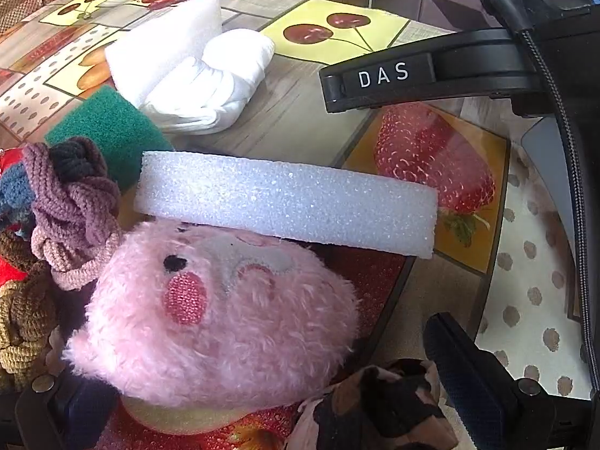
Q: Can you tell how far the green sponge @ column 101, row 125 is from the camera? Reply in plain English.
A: The range from the camera to the green sponge @ column 101, row 125 is 12.7 centimeters.
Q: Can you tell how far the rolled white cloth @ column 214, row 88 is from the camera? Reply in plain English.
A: The range from the camera to the rolled white cloth @ column 214, row 88 is 14.8 centimeters.
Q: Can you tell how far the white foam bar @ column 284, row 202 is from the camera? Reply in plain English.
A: The range from the camera to the white foam bar @ column 284, row 202 is 9.7 centimeters.
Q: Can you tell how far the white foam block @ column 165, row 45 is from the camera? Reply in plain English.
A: The range from the camera to the white foam block @ column 165, row 45 is 16.4 centimeters.
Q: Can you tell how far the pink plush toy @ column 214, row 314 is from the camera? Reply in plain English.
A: The range from the camera to the pink plush toy @ column 214, row 314 is 7.5 centimeters.
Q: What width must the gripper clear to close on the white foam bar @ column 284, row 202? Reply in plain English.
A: The true width of the white foam bar @ column 284, row 202 is 2.2 centimeters.
